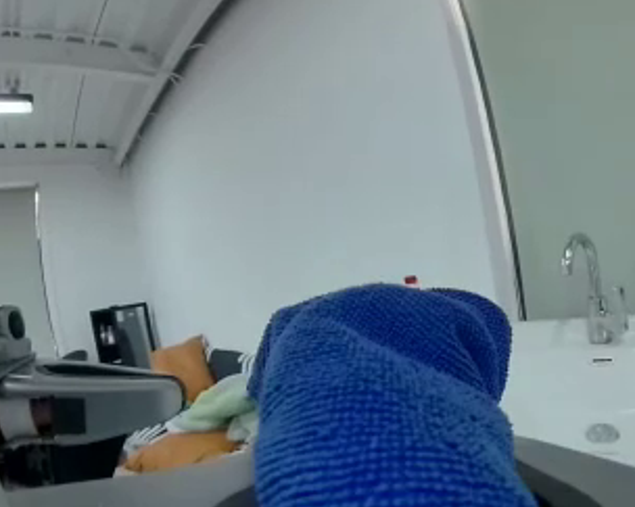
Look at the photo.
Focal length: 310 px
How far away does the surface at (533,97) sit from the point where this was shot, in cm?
About 74.1 cm.
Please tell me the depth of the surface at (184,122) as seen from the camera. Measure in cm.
About 223.3 cm.
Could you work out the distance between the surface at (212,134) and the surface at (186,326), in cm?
About 144.3 cm.
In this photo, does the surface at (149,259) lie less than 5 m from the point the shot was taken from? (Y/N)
Y.
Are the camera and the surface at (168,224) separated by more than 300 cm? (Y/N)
N.
